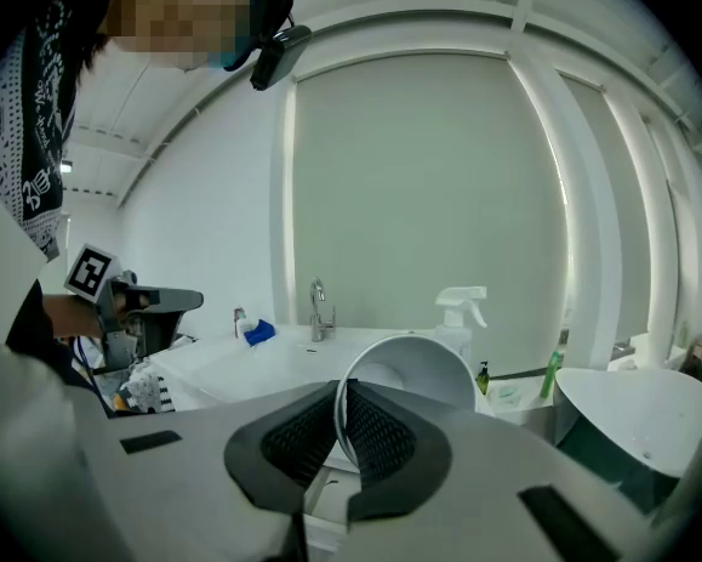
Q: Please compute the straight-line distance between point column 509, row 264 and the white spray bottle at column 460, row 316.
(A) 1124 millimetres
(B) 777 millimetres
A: B
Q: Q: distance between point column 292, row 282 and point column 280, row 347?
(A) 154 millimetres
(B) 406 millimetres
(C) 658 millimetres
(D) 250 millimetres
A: B
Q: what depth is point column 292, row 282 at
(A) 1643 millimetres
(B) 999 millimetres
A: B
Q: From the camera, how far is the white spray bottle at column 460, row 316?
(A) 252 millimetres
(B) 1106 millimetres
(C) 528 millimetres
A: A
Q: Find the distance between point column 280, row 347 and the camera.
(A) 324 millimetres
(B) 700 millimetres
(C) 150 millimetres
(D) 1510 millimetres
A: B
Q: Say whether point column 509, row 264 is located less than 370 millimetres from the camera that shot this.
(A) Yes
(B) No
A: B
